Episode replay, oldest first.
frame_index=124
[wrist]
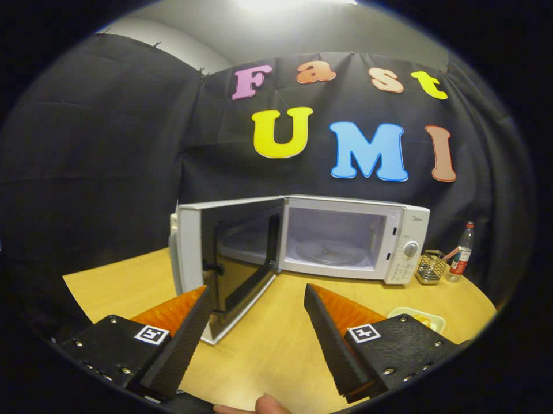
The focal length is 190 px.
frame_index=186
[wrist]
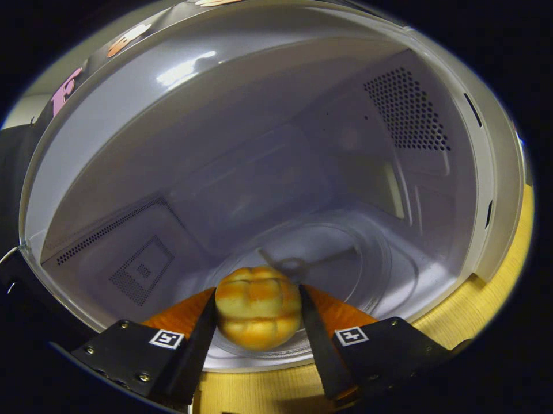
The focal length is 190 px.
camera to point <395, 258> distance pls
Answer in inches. Its depth is about 5.6 inches.
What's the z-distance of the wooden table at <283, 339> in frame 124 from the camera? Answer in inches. The depth is 8.9 inches.
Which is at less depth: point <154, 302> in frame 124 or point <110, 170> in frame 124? Should be point <154, 302> in frame 124.
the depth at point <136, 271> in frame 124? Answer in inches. Maybe 15.9 inches.
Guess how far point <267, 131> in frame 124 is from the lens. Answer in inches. That's 34.1 inches.
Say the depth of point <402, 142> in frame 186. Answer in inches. Estimated at 4.0 inches.
